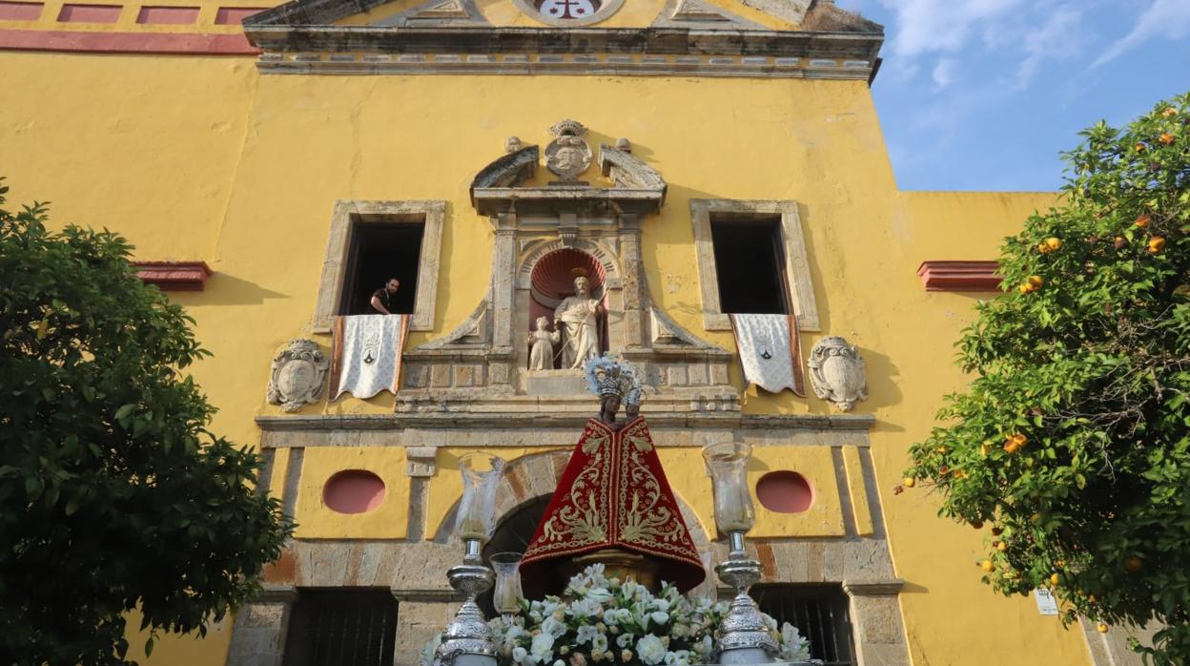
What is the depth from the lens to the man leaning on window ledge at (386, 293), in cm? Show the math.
Edge pixels: (392, 277), (384, 314)
True span across the line of sight ≈ 36.5 cm
Span in pixels = sqrt((392 - 384)^2 + (314 - 277)^2) = 38 px
Focal length ≈ 960 px
Depth = focal length * true span / span in pixels = 960 * 36.5 / 38 = 922.1 cm
